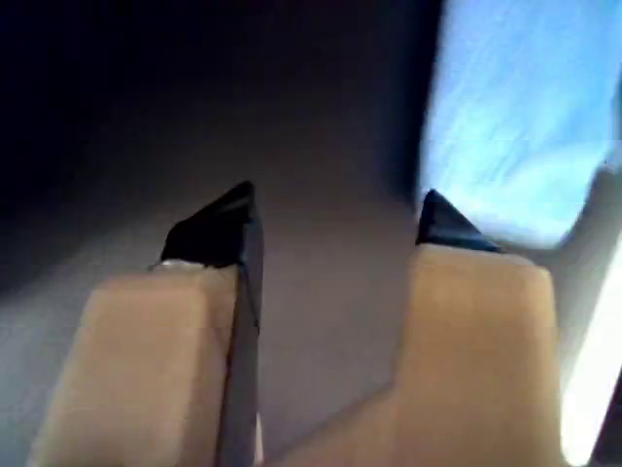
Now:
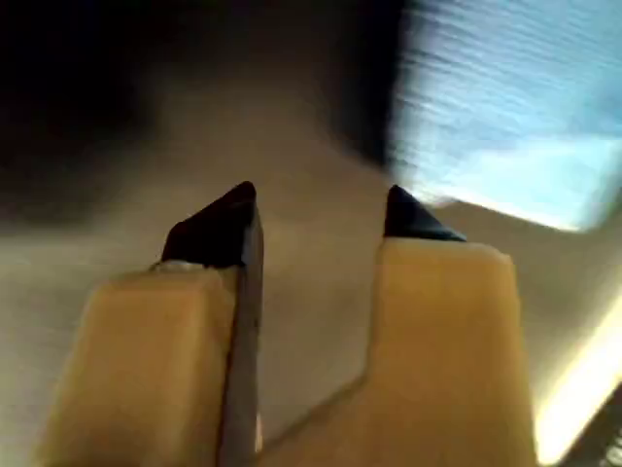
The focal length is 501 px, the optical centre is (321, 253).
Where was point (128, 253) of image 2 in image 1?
out of view
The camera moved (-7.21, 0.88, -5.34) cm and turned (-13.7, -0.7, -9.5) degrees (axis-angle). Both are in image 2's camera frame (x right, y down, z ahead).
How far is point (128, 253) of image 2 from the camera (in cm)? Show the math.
In image 1: out of view, so can't triangulate
Depth by eye ~ 19.9 cm
